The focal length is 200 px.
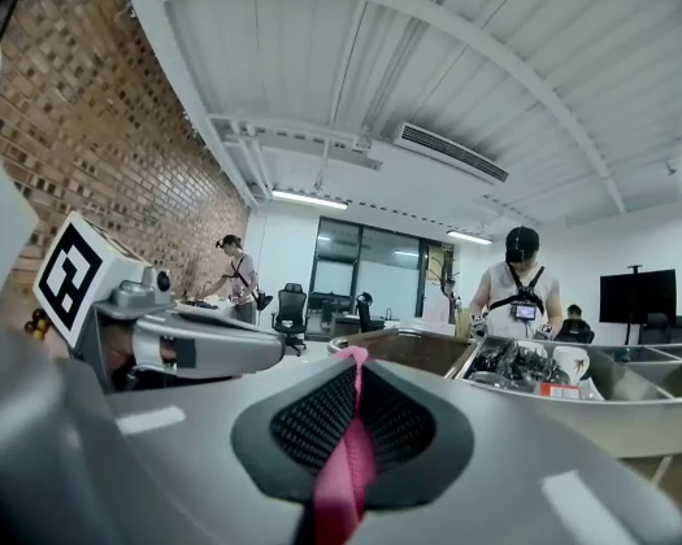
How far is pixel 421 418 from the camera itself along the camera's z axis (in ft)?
0.204

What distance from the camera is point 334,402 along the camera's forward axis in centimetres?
8.9

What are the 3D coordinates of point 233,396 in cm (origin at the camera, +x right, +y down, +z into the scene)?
(-4.0, 4.6, 6.4)

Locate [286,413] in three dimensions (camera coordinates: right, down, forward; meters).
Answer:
(-0.020, 0.051, 0.064)

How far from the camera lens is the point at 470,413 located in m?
0.054

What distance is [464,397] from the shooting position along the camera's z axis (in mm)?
63

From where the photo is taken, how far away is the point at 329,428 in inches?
3.42

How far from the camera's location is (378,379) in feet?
0.300

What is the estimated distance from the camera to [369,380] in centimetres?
10.0

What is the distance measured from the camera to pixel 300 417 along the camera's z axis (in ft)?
0.230

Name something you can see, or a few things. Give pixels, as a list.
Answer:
- cloth [344, 478]
